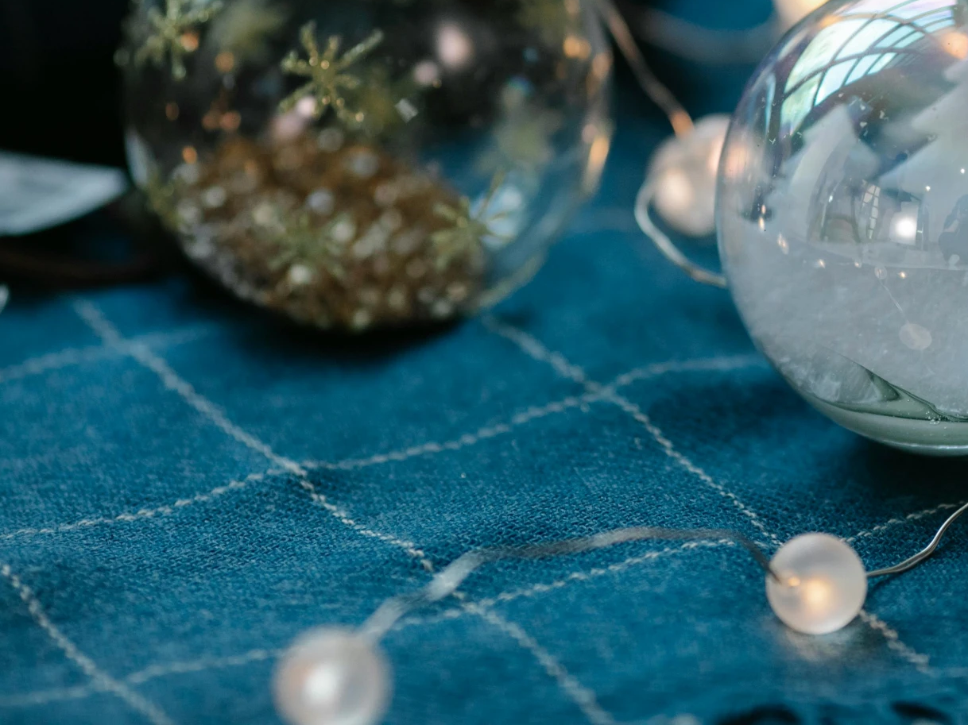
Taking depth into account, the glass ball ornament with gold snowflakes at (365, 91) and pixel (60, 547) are 8.4 cm apart.
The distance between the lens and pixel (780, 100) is 43.3 cm.
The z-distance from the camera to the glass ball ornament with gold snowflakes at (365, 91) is 47.1 cm.
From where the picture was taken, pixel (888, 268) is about 42.0 cm away.
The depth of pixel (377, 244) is 47.9 cm.
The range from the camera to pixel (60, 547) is 43.8 cm.
